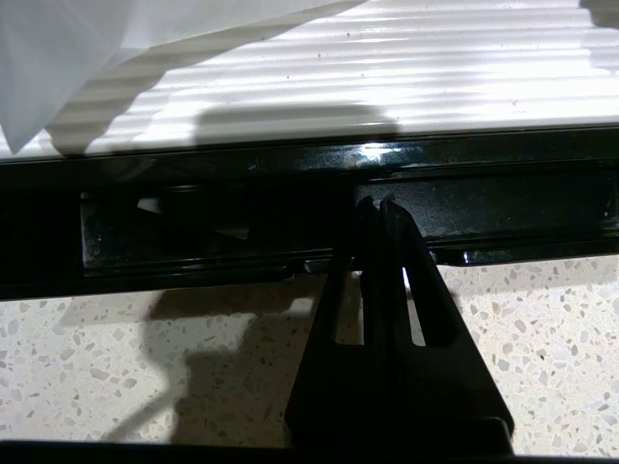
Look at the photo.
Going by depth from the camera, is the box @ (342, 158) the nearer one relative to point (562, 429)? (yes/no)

Yes

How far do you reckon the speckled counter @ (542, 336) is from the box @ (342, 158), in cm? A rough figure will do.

13

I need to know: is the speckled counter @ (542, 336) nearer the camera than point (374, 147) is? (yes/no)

No

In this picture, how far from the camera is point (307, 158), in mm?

97

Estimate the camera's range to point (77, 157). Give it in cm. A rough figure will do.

10

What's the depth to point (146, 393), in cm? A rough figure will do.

17

